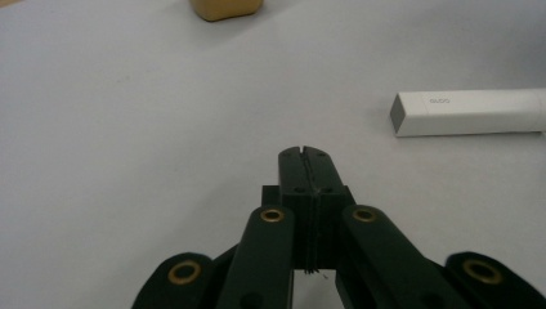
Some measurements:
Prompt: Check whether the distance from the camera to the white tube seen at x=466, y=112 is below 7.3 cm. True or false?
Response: false

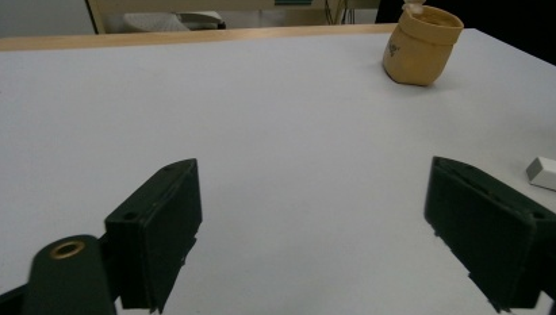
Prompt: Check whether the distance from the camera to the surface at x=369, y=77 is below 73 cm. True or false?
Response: true

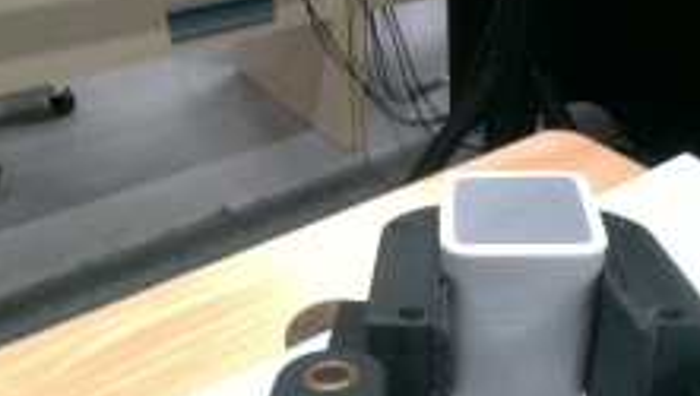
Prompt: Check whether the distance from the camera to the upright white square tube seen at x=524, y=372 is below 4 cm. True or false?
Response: false

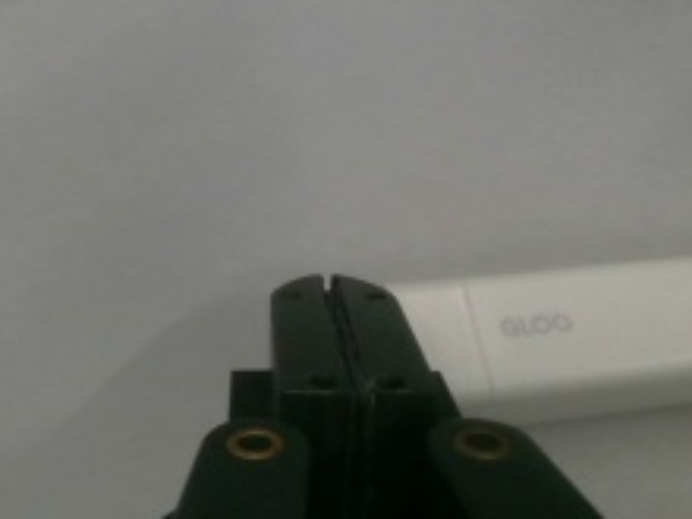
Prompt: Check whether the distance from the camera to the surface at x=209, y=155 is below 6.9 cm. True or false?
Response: false

